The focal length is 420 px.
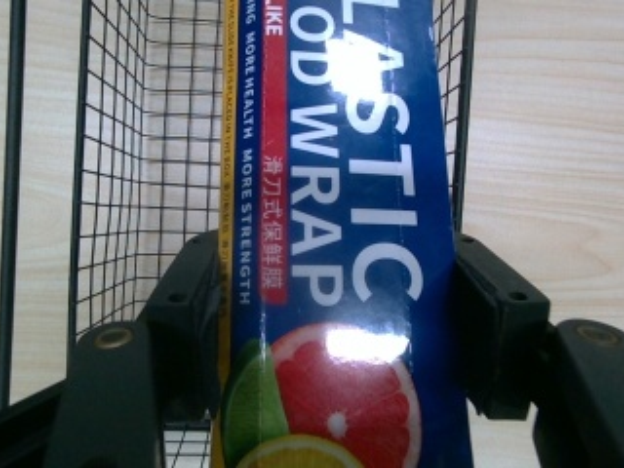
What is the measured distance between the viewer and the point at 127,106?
0.23 meters

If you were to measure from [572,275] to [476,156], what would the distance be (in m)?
0.09

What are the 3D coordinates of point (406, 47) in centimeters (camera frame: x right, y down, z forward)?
(2.1, -4.1, 9.4)

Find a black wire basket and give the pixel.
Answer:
(117, 147)

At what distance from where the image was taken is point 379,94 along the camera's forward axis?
9.0 cm

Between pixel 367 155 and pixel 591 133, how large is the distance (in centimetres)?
23.1

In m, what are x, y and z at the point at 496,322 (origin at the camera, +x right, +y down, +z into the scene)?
(0.031, 0.015, 0.073)

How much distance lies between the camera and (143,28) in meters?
0.23

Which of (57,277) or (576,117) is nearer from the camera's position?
(57,277)

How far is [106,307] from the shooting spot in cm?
23.0

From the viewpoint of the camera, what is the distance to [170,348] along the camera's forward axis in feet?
0.23

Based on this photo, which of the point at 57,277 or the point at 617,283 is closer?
the point at 57,277

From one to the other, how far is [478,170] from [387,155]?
18.2 centimetres

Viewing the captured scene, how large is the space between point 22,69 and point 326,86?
0.289ft

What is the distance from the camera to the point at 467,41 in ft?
0.54

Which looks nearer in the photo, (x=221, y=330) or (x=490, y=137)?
(x=221, y=330)

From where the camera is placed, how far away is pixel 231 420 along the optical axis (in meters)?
0.07

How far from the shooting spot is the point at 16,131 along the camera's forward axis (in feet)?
0.37
